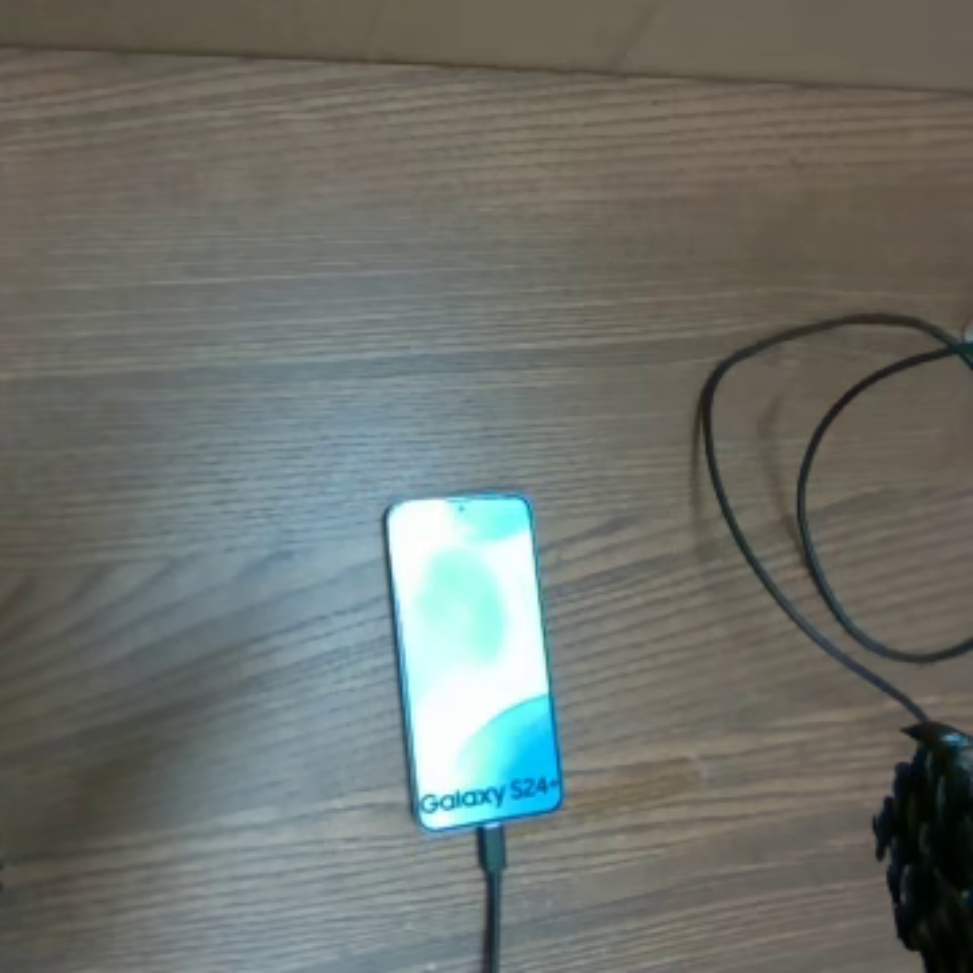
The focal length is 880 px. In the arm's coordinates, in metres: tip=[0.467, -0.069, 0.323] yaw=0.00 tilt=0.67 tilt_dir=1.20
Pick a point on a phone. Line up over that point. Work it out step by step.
Phone: at (460, 539)
Spot straight below the gripper: (215, 668)
Offset right in the picture ≈ 0.115 m
Offset up in the picture ≈ 0.063 m
Picture right, in the arm's axes = (cos(yaw), sin(yaw)) = (cos(0.00), sin(0.00)) = (1.000, 0.000)
Picture up, in the arm's axes = (-sin(yaw), cos(yaw)) = (0.000, 1.000)
Move = offset right * picture right + offset up * picture up = 0.115 * (1.000, 0.000) + 0.063 * (0.000, 1.000) = (0.115, 0.063) m
New position = tip + move = (0.467, -0.069) + (0.115, 0.063) = (0.582, -0.006) m
Length of the move = sqrt(0.115^2 + 0.063^2) = 0.131 m
Lined up to begin with (within 0.02 m)? 0.131 >= 0.02, so no
